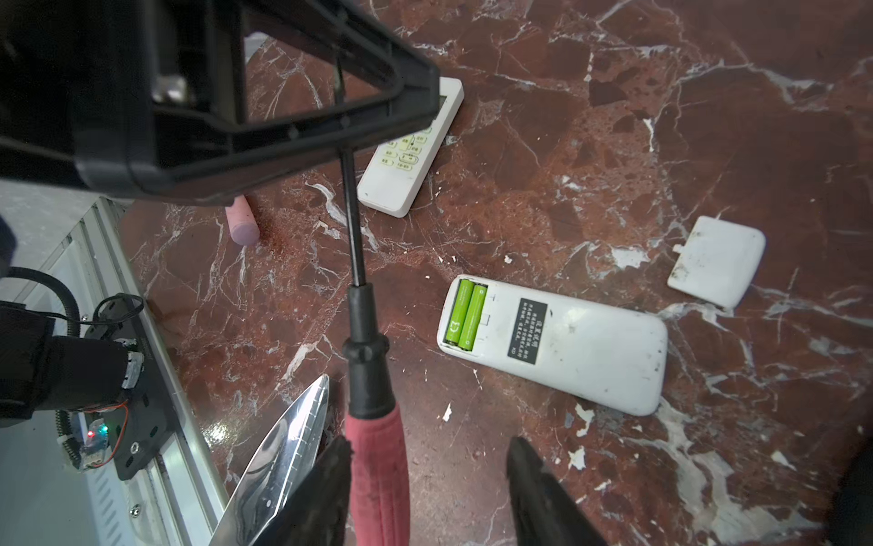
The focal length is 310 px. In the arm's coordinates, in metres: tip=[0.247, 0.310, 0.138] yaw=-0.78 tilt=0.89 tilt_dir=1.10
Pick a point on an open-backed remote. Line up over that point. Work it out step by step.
Open-backed remote: pixel (567, 349)
Where the gripper would land: (489, 424)
Gap right in the image ≈ 0.053 m
Gap up in the image ≈ 0.040 m
Image right, in the arm's axes = (cos(yaw), sin(yaw)) = (cos(-0.78), sin(-0.78)) = (0.711, -0.703)
Image up, in the arm's axes = (-sin(yaw), cos(yaw)) = (0.703, 0.711)
Move = gap right * image right + gap up * image up = 0.053 * (0.711, -0.703) + 0.040 * (0.703, 0.711) = (0.066, -0.009) m
Target = tip + move = (0.247, 0.310) + (0.066, -0.009) = (0.313, 0.301) m
Distance to move = sqrt(0.066^2 + (-0.009)^2) = 0.067 m
Already lined up (within 0.02 m)? 0.067 >= 0.02, so no
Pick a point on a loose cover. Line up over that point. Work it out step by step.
Loose cover: pixel (714, 260)
Where the gripper would land: (489, 424)
Gap right in the image ≈ 0.143 m
Gap up in the image ≈ 0.085 m
Image right, in the arm's axes = (cos(yaw), sin(yaw)) = (cos(-0.78), sin(-0.78)) = (0.711, -0.703)
Image up, in the arm's axes = (-sin(yaw), cos(yaw)) = (0.703, 0.711)
Move = gap right * image right + gap up * image up = 0.143 * (0.711, -0.703) + 0.085 * (0.703, 0.711) = (0.161, -0.040) m
Target = tip + move = (0.247, 0.310) + (0.161, -0.040) = (0.408, 0.270) m
Distance to move = sqrt(0.161^2 + (-0.040)^2) = 0.166 m
Already lined up (within 0.02 m)? 0.166 >= 0.02, so no
